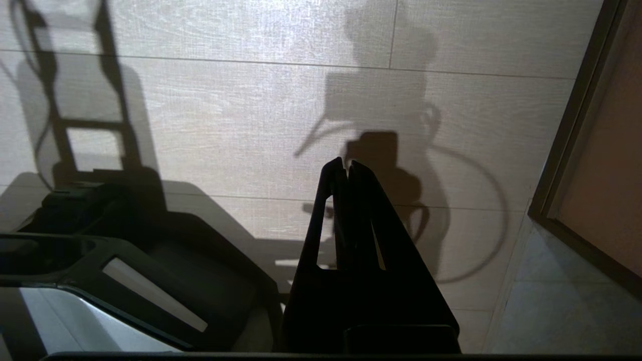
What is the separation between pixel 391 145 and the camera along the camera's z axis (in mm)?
461

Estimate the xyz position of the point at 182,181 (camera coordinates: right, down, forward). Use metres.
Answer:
(-0.210, 0.001, 0.487)

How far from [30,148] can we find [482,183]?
2.176ft

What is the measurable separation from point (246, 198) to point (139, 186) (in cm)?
16.2

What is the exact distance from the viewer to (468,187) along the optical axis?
482mm

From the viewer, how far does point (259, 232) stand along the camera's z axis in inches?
20.36

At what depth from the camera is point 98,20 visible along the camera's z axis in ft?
1.333

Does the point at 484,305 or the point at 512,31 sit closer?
the point at 512,31

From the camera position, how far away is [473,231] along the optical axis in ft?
1.669

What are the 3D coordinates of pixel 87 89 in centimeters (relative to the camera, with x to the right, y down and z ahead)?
(-31.9, -12.3, 43.8)

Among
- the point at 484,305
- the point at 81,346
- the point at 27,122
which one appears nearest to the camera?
the point at 81,346

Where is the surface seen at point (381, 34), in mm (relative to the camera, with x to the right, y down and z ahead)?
(75, -184, 409)

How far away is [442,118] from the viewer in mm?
445

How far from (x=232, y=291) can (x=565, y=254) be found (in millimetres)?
533

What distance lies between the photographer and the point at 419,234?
0.512 m

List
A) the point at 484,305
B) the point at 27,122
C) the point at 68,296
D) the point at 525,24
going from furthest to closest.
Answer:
the point at 484,305 > the point at 27,122 > the point at 525,24 > the point at 68,296

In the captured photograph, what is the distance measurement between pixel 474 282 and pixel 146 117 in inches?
22.53

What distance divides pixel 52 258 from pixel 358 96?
0.376 meters

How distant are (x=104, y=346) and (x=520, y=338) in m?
0.657

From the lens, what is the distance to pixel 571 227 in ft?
1.417

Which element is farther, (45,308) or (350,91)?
(350,91)

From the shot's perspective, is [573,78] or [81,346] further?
[573,78]

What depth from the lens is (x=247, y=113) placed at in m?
0.448
